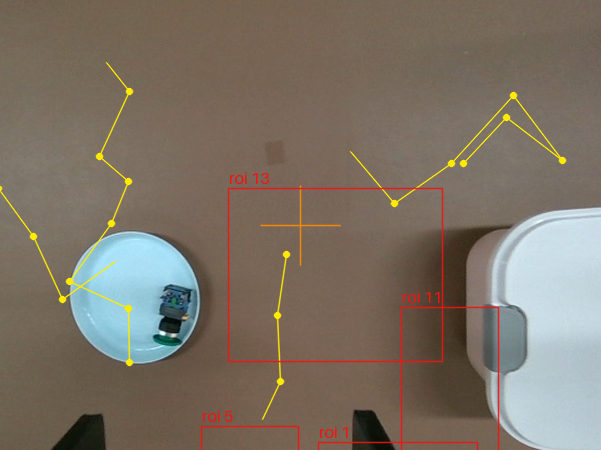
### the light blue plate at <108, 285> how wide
184 millimetres

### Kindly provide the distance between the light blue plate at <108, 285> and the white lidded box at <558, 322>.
532 millimetres

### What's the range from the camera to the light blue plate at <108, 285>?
591 millimetres

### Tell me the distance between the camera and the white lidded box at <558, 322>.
390 millimetres

